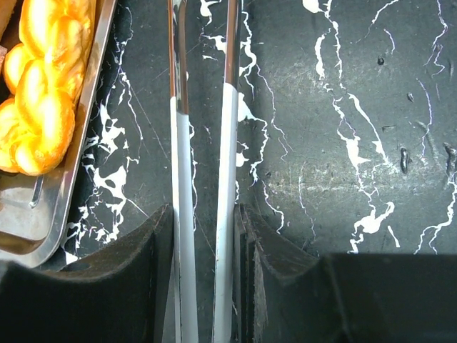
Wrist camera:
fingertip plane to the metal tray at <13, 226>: 1.6 inches
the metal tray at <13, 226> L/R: left
